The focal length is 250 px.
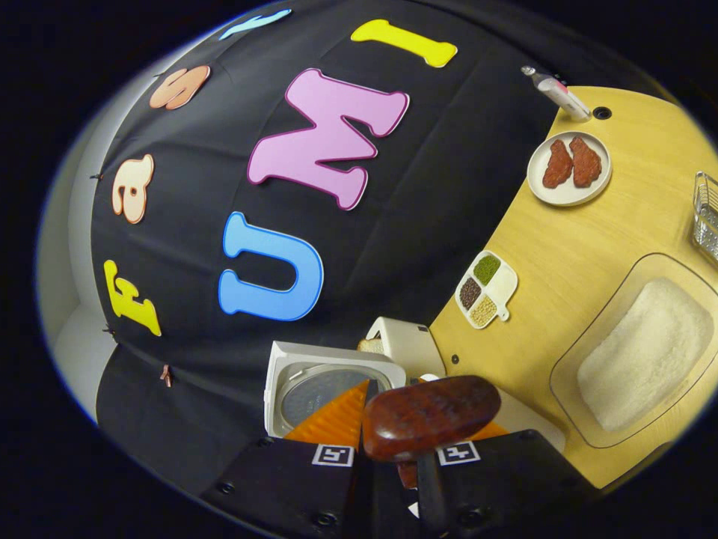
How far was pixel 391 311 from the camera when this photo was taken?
2.281 feet

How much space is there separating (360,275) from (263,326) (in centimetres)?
34.1

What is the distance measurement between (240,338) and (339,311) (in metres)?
0.34

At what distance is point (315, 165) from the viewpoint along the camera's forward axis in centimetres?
50.2

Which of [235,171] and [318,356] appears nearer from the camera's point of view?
[318,356]

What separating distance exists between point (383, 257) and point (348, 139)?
346mm

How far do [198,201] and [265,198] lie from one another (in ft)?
0.67

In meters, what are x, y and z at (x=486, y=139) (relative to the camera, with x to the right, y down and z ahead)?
(0.312, -0.388, 0.467)

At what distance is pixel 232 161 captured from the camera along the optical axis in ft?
1.56

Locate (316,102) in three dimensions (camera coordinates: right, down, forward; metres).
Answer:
(-0.118, -0.441, 0.427)

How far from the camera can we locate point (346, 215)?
56.4 centimetres

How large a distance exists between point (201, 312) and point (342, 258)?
48.1cm

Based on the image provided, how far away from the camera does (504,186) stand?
20.71 inches

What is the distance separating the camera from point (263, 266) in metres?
0.60

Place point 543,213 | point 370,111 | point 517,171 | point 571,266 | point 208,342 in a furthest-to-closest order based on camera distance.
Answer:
point 208,342, point 517,171, point 370,111, point 543,213, point 571,266

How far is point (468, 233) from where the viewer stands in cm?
59.3

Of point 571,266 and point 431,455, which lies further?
point 571,266

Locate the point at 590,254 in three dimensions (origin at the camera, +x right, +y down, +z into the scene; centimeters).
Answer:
(36.2, -3.2, 24.5)

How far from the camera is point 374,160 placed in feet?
1.66

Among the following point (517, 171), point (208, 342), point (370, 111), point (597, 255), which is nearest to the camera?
point (597, 255)

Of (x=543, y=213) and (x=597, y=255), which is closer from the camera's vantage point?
(x=597, y=255)

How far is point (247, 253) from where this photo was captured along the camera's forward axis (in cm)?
58.0

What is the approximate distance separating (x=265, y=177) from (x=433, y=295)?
584 mm
